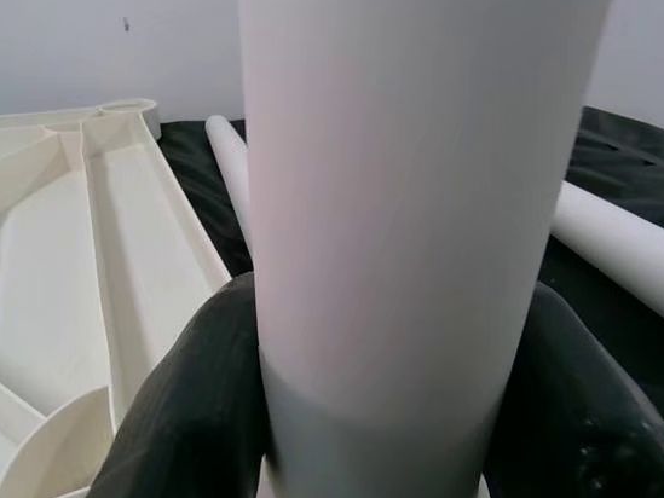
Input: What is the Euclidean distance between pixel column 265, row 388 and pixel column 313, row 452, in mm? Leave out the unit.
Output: 10
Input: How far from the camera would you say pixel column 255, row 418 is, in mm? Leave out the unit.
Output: 62
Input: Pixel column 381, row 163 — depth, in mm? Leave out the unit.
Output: 50
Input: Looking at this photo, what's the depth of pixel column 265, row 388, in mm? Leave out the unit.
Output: 65
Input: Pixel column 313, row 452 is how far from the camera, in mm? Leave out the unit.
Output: 63
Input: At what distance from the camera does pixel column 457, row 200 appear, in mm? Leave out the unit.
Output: 51
